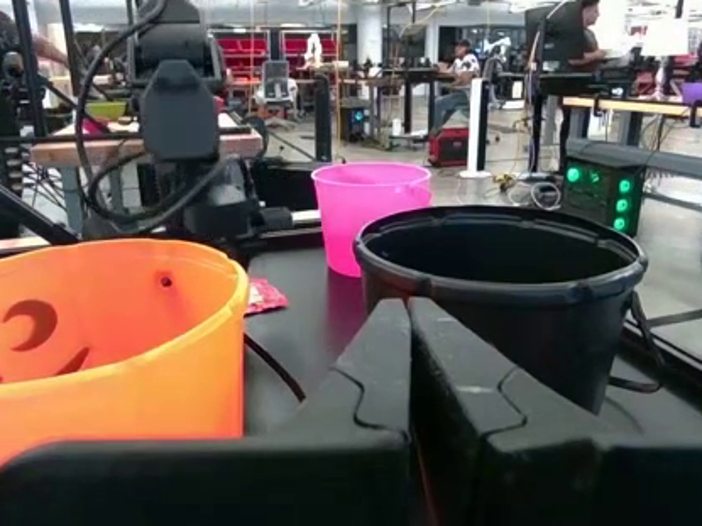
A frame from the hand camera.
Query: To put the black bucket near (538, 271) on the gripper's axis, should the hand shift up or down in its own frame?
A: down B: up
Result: A
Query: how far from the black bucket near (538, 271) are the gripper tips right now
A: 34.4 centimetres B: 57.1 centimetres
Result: A
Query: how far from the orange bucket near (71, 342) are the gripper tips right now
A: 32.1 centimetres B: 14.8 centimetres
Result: A
